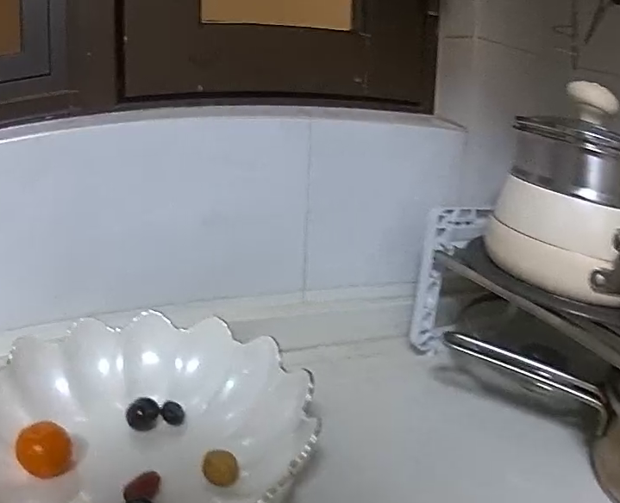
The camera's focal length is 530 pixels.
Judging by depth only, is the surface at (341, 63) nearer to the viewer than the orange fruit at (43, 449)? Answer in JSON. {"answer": false}
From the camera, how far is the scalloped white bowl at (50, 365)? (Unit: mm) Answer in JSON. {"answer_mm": 413}
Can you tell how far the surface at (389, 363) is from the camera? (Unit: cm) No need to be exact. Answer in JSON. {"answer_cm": 54}
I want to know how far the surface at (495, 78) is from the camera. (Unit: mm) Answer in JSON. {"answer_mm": 557}
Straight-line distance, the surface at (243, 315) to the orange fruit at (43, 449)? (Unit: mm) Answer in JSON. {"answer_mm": 249}
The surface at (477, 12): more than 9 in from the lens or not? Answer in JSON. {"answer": true}
